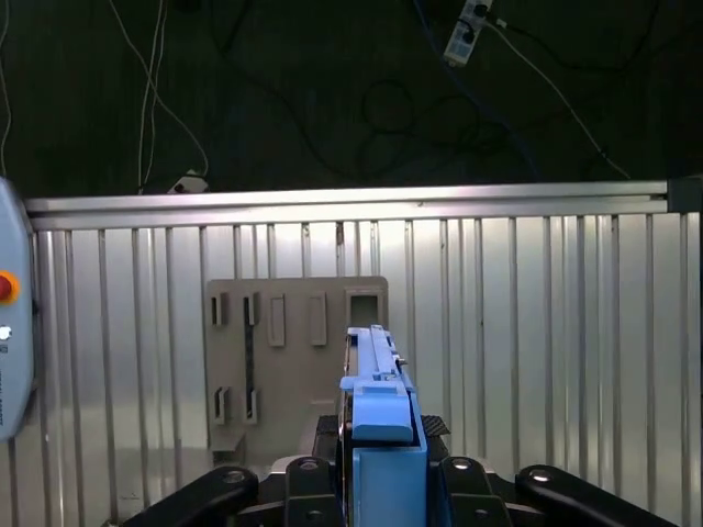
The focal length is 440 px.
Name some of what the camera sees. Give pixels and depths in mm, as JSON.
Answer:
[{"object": "disk", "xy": [389, 483], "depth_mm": 119}]

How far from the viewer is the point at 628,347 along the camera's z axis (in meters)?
0.496

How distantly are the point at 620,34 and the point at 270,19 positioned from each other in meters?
1.046

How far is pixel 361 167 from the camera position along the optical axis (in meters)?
1.309

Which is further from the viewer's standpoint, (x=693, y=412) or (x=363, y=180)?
(x=363, y=180)

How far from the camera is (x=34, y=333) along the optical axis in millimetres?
490

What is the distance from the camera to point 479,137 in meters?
1.299

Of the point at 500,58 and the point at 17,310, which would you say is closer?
the point at 17,310

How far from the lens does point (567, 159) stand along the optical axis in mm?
1300

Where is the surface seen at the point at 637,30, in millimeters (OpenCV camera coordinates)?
(864, -713, 1290)

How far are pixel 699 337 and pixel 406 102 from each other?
1013mm

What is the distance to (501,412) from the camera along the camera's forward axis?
0.499 m

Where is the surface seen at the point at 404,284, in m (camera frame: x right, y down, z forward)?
(0.064, 0.019, 0.499)

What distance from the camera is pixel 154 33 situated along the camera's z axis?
1309 millimetres

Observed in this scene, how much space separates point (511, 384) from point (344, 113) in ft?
3.350

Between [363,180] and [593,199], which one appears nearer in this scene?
[593,199]

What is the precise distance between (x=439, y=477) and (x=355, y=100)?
4.297ft

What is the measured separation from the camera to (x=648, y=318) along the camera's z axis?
1.623ft
